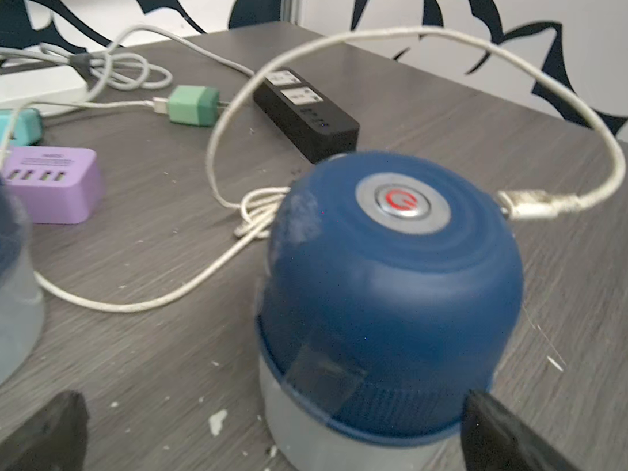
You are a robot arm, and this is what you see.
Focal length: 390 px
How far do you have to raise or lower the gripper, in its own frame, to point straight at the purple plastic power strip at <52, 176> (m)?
0.02 metres down

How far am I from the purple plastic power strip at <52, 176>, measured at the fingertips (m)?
0.23 metres

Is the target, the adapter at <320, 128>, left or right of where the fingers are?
right

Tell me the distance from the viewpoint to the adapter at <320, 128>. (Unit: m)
0.35 metres

